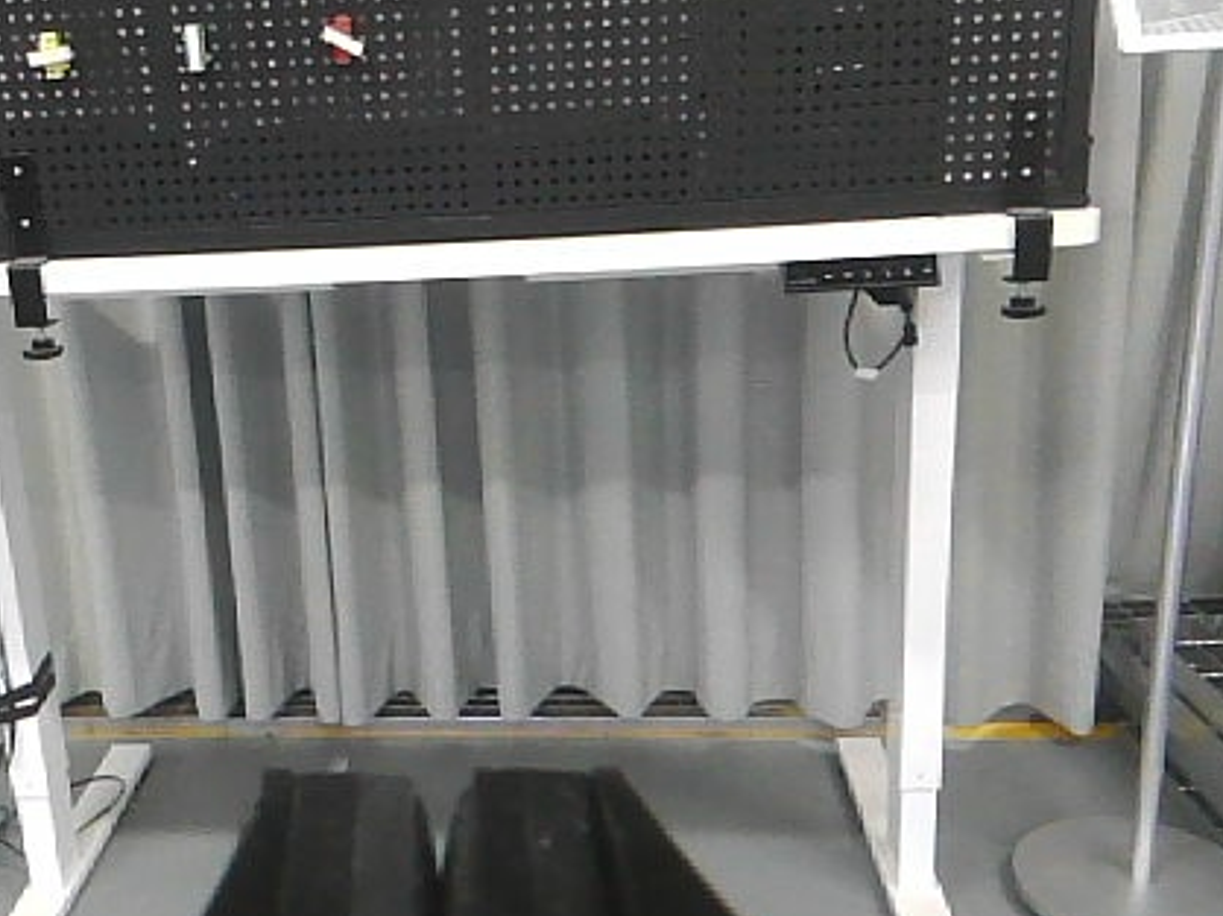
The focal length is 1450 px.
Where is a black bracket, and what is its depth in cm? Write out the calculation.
Pixel: (19, 171)
Endpoints: (15, 155), (41, 358)
Span in pixels = √((41 − 15)² + (358 − 155)²) = 205 px
Physical span ≈ 18.0 cm
Depth = focal length × physical span ÷ span in pixels = 1450 × 18.0 ÷ 205 = 127.3 cm
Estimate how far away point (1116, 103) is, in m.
1.829
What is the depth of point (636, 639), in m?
2.099
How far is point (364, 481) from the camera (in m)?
2.070
